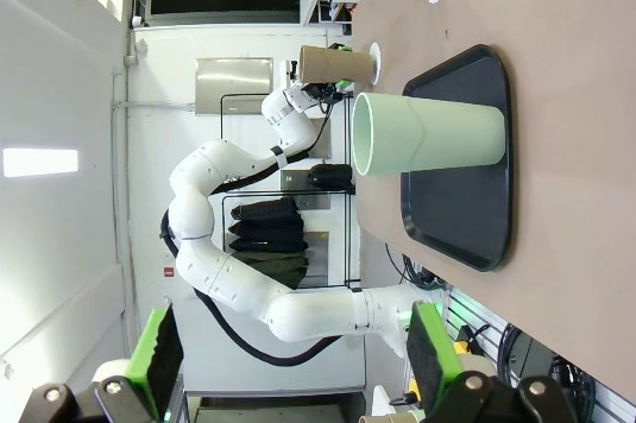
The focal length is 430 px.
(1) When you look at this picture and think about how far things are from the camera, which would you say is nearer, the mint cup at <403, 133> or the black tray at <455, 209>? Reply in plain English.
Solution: The mint cup at <403, 133> and the black tray at <455, 209> differ in depth, and the closer of them is the mint cup.
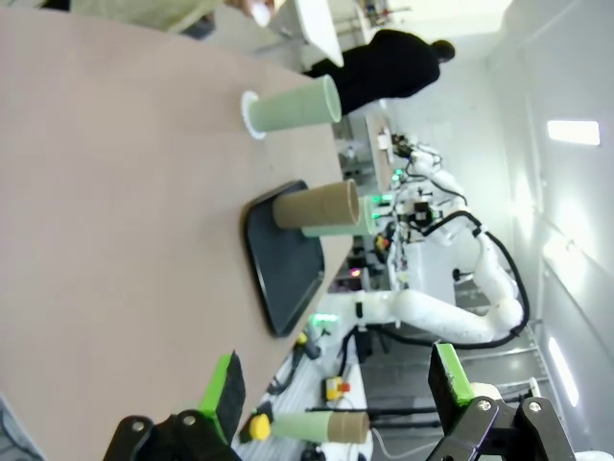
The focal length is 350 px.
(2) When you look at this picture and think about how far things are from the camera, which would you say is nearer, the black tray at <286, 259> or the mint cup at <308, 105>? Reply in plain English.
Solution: The black tray at <286, 259> and the mint cup at <308, 105> differ in depth, and the closer of them is the mint cup.
